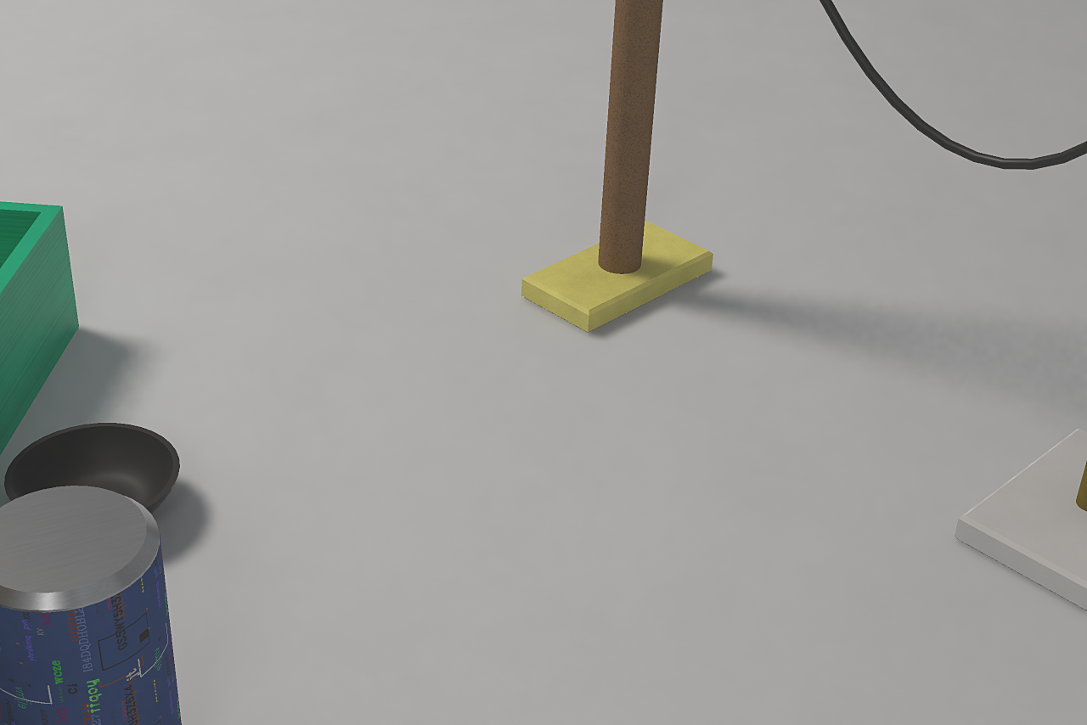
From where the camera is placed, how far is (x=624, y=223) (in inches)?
36.28

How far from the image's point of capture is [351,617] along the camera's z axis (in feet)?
2.317

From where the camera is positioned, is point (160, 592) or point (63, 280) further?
point (63, 280)

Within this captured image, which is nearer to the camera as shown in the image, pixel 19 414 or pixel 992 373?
pixel 19 414

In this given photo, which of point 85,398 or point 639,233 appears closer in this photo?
point 85,398

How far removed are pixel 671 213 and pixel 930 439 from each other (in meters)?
0.269

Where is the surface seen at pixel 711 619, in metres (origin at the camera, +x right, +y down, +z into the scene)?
(0.074, 0.114, 0.715)

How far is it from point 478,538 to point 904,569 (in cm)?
19.8

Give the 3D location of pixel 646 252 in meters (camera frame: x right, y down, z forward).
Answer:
(0.061, -0.065, 0.962)

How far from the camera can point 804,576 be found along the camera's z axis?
74.2cm

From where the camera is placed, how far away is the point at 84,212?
1.008m

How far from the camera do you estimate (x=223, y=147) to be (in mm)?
1093

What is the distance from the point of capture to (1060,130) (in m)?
1.171

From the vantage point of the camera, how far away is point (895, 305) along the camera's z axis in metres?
0.952

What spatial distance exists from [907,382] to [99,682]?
0.491 meters

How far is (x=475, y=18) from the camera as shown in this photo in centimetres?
131.1

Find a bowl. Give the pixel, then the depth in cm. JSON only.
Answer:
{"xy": [98, 463], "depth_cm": 77.9}

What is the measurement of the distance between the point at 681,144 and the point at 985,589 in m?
0.475
